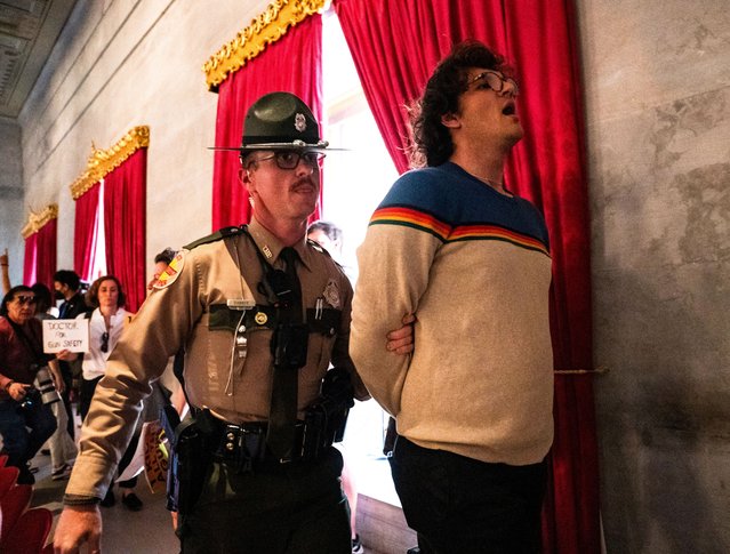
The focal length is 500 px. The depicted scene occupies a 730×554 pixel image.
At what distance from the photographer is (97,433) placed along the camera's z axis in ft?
4.07

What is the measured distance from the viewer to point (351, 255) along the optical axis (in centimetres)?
382

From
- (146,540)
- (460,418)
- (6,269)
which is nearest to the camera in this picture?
(460,418)

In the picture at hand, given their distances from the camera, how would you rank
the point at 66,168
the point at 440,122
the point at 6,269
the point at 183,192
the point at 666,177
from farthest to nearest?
the point at 66,168 > the point at 6,269 > the point at 183,192 > the point at 666,177 > the point at 440,122

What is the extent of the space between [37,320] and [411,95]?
3704 millimetres

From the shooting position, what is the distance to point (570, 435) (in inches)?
69.3

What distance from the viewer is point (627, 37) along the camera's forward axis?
1797 mm

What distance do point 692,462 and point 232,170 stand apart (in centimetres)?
357

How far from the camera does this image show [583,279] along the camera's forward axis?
5.77 feet

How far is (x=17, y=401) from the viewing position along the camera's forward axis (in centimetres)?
372

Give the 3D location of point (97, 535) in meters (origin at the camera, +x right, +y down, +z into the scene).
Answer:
(-0.64, 0.62, 1.19)

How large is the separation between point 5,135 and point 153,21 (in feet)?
35.3

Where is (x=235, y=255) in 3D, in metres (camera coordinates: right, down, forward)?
(-0.36, -0.06, 1.41)

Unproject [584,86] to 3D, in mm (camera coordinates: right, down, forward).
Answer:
(843, -733, 1919)

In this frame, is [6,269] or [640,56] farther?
[6,269]

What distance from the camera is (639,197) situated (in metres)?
1.73

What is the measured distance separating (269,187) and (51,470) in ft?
15.5

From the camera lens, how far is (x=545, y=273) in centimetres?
124

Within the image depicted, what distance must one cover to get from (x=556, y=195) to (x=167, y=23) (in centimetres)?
550

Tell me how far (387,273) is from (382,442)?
2683 millimetres

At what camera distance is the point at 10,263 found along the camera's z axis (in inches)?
518

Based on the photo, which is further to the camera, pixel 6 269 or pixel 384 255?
pixel 6 269

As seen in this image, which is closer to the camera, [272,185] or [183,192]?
[272,185]
